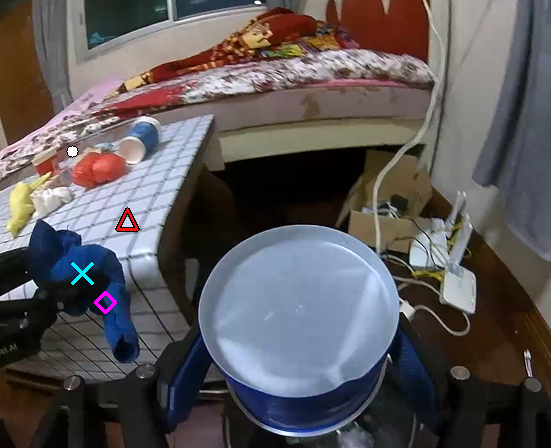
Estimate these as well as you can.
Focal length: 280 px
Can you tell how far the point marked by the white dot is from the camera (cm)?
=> 70.0 cm
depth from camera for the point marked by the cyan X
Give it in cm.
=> 14.3 cm
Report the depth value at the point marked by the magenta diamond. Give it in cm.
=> 14.6 cm
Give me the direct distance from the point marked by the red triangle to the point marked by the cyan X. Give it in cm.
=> 16.3 cm
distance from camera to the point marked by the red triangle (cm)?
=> 29.4 cm
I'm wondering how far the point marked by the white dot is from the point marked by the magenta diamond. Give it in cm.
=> 83.7 cm
